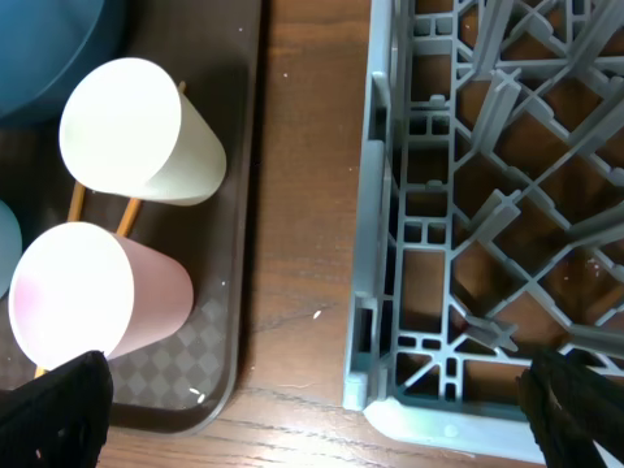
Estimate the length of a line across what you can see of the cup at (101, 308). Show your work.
True span ≈ 6.9 cm
Edges: (87, 224), (110, 358)
Span in pixels = sqrt((110 - 87)^2 + (358 - 224)^2) = 136 px
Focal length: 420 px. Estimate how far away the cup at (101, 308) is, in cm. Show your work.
Distance = focal length * true span / span in pixels = 420 * 6.9 / 136 = 21.3 cm
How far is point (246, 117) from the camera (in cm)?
29.5
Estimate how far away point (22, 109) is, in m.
0.29
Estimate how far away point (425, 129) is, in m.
0.26
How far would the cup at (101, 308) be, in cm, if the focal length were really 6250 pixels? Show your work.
Distance = focal length * true span / span in pixels = 6250 * 6.9 / 136 = 317.1 cm
